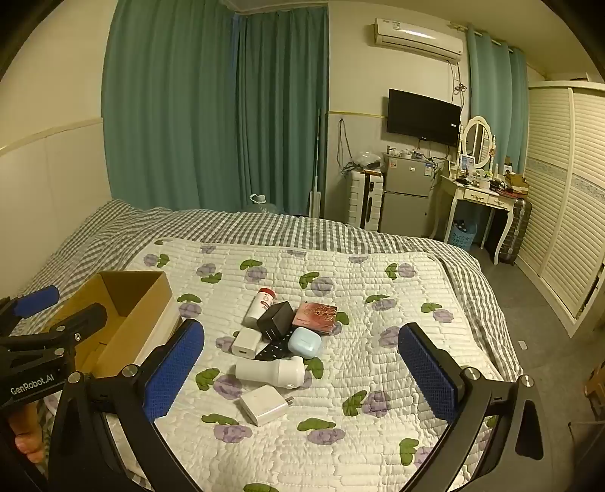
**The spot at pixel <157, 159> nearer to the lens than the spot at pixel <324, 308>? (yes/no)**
No.

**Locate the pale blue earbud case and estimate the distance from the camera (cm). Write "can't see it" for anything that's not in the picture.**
<304, 342>, 34 cm

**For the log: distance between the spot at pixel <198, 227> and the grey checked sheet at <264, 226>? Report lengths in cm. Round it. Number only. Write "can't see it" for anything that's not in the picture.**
20

